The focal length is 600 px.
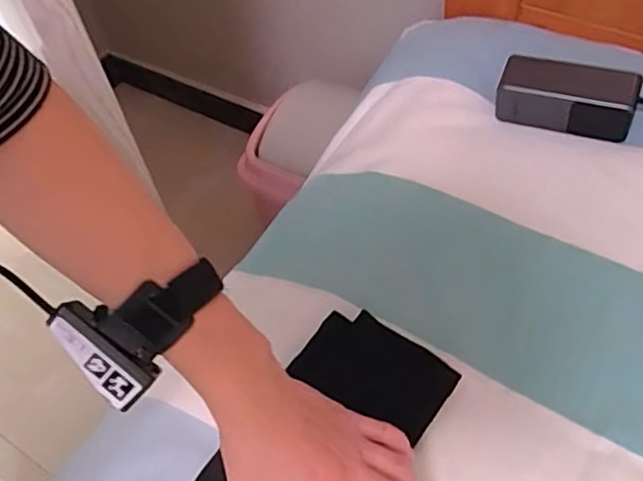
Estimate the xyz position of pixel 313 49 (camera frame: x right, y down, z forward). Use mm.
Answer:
(-16, -399, 1250)

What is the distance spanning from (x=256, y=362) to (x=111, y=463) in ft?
0.71

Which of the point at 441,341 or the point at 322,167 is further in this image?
the point at 322,167

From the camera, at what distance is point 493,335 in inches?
19.47

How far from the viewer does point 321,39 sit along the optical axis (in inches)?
48.05

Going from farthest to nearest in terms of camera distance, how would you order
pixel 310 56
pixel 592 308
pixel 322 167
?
pixel 310 56 > pixel 322 167 > pixel 592 308

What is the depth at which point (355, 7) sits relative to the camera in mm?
1109

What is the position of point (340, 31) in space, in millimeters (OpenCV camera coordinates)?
(37, -410, 1176)

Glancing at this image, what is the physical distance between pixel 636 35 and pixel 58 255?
0.65m

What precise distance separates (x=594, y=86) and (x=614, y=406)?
0.31m

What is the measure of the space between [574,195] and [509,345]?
166 millimetres

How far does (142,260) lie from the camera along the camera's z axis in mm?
328

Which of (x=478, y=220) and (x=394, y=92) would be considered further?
(x=394, y=92)

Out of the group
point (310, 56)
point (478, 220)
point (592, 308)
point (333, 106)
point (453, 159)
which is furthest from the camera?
point (310, 56)

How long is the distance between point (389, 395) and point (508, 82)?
0.34 metres

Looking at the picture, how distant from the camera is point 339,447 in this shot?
0.37m

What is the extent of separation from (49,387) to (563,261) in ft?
3.30

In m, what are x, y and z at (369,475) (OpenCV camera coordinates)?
(0.030, 0.145, 0.365)

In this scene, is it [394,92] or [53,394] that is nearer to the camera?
[394,92]

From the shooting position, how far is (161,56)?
4.978ft

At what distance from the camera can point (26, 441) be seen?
3.498 feet

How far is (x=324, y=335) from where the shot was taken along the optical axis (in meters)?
0.49

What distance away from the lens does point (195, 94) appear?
153.6 centimetres
